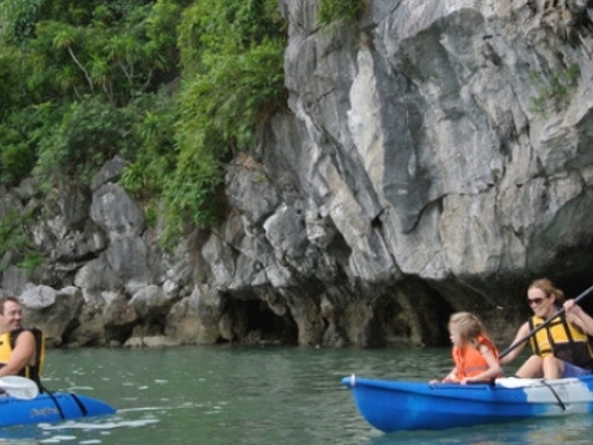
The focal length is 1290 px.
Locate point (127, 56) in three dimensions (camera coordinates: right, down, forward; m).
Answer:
(-4.41, -4.35, 33.52)

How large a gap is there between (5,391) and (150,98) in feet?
68.1

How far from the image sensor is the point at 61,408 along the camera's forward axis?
42.6ft

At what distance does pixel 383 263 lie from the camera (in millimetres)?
24338

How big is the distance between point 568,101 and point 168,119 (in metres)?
13.2

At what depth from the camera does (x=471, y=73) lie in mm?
20516

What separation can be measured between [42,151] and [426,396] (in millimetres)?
23666

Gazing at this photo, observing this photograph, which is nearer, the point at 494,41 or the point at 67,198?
the point at 494,41

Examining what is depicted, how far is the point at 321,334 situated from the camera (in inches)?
1146

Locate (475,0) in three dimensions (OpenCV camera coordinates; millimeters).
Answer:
(2685, -3345, 19653)

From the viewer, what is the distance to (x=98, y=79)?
33.9 m

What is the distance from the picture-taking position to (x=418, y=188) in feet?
74.4

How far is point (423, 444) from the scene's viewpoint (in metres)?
10.5

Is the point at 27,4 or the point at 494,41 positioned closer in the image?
the point at 494,41

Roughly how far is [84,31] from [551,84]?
59.2 ft

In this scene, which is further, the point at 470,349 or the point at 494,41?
the point at 494,41

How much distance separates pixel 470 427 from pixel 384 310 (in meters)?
16.1

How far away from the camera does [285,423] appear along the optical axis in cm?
1221

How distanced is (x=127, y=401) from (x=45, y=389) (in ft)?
7.26

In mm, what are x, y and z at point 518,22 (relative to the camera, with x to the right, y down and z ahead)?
(3274, -2954, 19330)

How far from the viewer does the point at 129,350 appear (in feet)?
96.6

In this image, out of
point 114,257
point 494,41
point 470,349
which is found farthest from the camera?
point 114,257

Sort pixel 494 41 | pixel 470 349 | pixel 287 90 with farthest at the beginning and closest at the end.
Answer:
pixel 287 90, pixel 494 41, pixel 470 349
